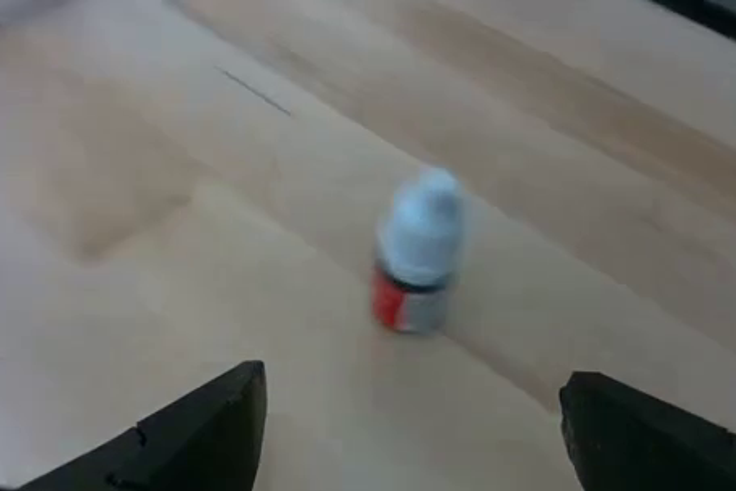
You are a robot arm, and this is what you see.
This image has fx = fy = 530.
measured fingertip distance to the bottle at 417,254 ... 28 mm
